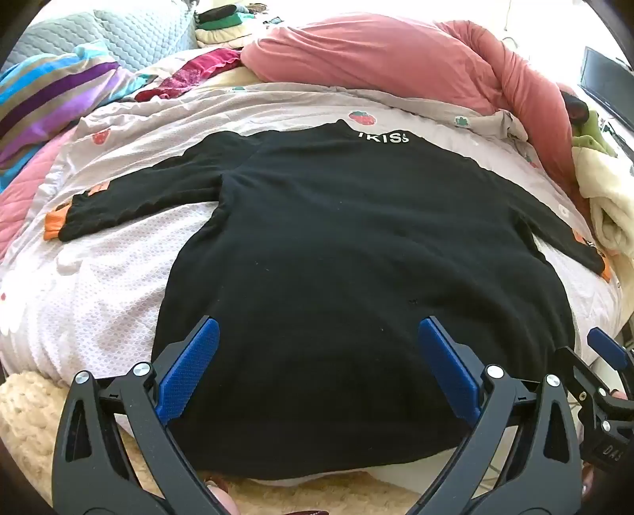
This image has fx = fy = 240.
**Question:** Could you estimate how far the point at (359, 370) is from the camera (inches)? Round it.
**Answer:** I'd estimate 5 in.

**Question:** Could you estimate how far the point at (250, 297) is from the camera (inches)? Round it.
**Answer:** I'd estimate 6 in.

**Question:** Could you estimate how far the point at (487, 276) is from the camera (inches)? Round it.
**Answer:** I'd estimate 8 in.

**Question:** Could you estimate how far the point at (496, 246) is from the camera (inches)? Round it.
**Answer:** I'd estimate 9 in.

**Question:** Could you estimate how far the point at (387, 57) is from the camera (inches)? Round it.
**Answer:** I'd estimate 17 in.

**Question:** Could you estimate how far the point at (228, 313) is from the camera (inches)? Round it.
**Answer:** I'd estimate 6 in.

